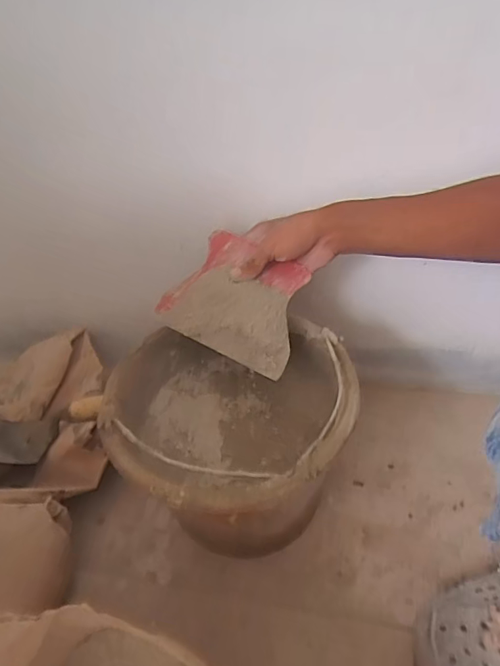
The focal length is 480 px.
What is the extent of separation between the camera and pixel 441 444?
68.0 cm

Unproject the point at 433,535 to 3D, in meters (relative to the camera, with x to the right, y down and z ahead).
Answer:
(0.211, 0.231, 0.581)

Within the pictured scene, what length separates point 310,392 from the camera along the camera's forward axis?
57.6 cm

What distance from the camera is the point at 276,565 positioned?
562mm

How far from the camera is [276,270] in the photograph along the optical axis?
0.570 meters

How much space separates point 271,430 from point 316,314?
0.210 metres

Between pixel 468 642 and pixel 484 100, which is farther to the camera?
pixel 468 642

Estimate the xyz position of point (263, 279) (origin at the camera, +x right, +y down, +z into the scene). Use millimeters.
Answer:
(16, -66, 577)

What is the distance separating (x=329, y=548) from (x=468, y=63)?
1.654 feet

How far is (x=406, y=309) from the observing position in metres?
0.666

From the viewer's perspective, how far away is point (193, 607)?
531 mm

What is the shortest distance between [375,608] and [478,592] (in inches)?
4.00

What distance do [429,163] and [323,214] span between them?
118 millimetres

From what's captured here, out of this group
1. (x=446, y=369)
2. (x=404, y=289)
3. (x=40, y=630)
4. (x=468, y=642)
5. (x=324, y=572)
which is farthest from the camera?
(x=446, y=369)

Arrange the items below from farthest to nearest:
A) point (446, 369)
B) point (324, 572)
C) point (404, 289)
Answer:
1. point (446, 369)
2. point (404, 289)
3. point (324, 572)

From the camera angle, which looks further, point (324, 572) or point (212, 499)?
point (324, 572)

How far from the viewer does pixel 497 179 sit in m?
0.463

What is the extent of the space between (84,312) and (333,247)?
60.3cm

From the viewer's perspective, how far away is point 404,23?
321mm

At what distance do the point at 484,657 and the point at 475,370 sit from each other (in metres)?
0.363

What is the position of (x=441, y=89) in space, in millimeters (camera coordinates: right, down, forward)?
(156, -199, 383)

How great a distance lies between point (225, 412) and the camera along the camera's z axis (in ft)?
1.943

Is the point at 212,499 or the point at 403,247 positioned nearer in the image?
the point at 212,499
